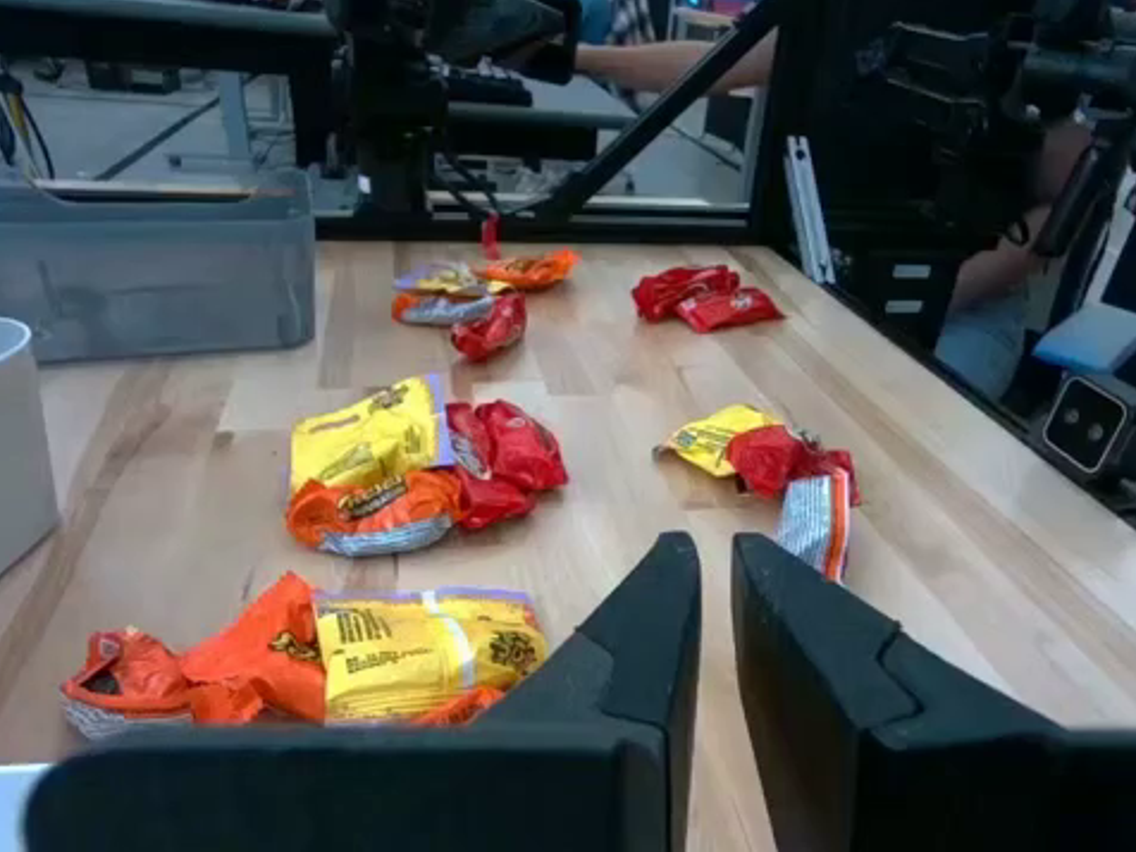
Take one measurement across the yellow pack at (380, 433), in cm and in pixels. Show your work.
Physical span ~ 7.3 cm
Edges: (292, 456), (445, 417)
Span in pixels = sqrt((445 - 292)**2 + (456 - 417)**2) = 158 px
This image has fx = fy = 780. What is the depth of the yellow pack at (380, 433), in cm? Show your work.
Distance = focal length * physical span / span in pixels = 780 * 7.3 / 158 = 36.0 cm
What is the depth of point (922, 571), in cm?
35.0
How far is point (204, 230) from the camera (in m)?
0.422
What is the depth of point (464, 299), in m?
0.540
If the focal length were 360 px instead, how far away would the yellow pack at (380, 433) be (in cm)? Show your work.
Distance = focal length * physical span / span in pixels = 360 * 7.3 / 158 = 16.6 cm
